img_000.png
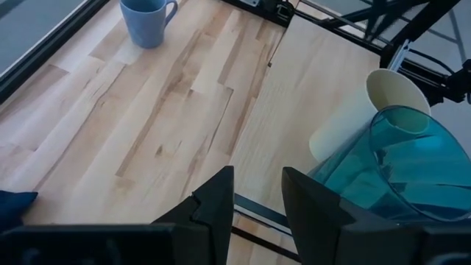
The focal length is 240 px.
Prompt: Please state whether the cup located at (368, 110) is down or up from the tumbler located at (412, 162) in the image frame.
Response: Up.

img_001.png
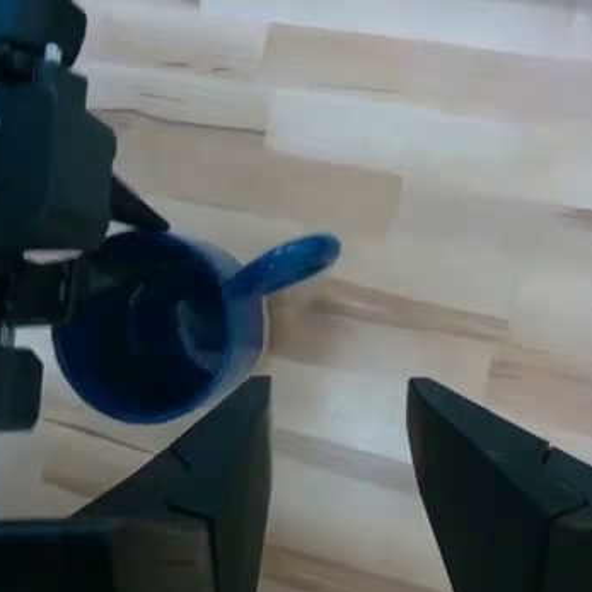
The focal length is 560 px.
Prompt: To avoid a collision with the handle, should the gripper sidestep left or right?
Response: Right.

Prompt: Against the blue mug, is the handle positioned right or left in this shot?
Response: Right.

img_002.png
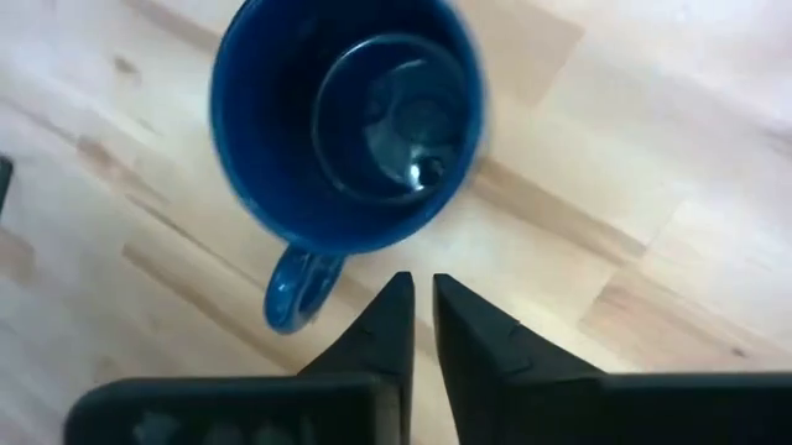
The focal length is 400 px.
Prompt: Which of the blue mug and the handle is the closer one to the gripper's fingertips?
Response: The handle.

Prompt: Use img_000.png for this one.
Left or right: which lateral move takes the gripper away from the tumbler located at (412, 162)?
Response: Left.

